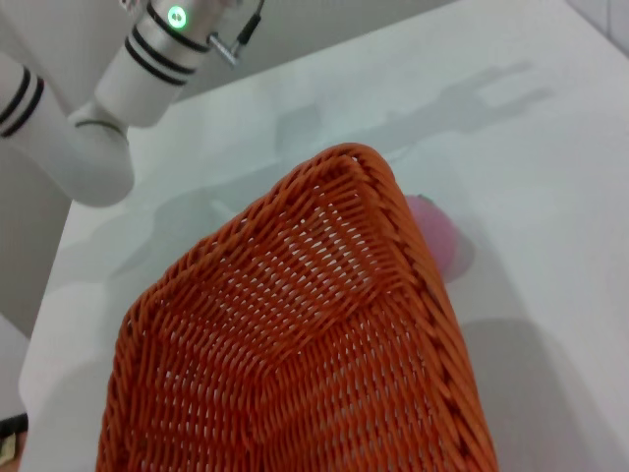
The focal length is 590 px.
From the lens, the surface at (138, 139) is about 81.8 centimeters away.
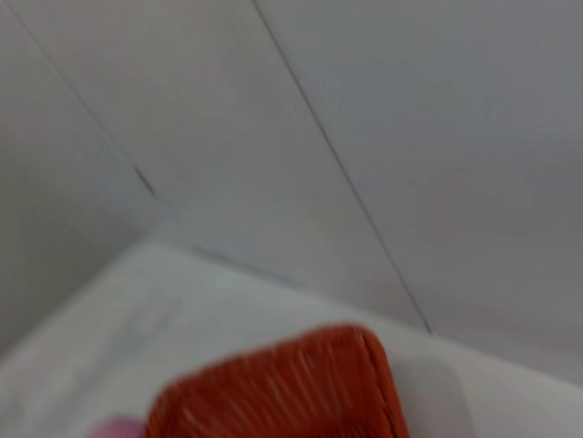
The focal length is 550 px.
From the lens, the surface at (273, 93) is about 42.8 centimeters away.
